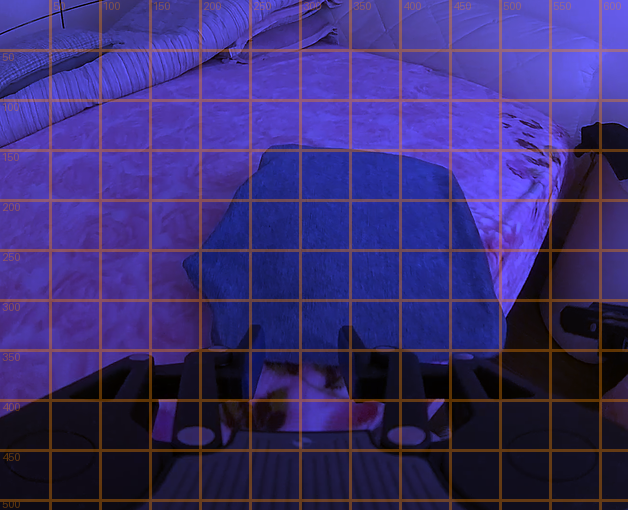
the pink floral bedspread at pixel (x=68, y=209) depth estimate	41.2 centimeters
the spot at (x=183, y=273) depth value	34.0 centimeters
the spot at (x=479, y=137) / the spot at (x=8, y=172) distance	90.0 centimeters
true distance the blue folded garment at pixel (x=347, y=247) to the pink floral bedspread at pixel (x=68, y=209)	38.7 centimeters
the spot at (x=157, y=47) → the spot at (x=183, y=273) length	67.6 centimeters
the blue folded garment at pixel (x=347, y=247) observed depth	30.5 centimeters
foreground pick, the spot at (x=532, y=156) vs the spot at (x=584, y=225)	The spot at (x=532, y=156)
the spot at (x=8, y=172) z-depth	47.3 centimeters
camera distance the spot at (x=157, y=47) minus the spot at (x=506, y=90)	-11.8 centimeters
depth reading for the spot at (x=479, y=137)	61.4 centimeters
